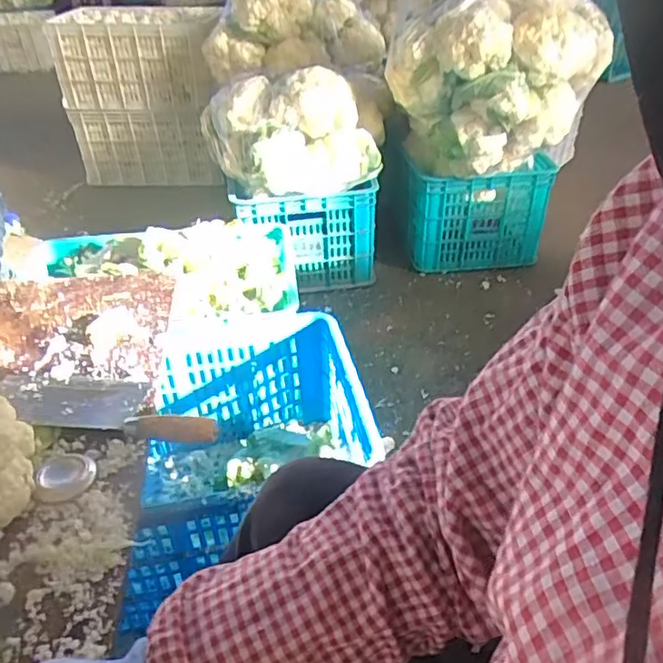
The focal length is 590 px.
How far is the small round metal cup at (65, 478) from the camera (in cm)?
59.5
